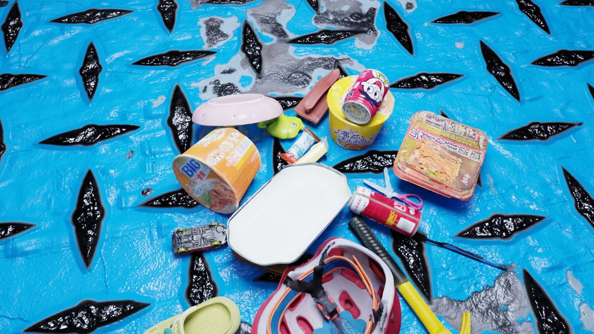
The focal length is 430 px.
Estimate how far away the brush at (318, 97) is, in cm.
97.6
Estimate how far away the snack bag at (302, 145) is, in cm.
92.5
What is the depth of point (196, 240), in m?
0.791
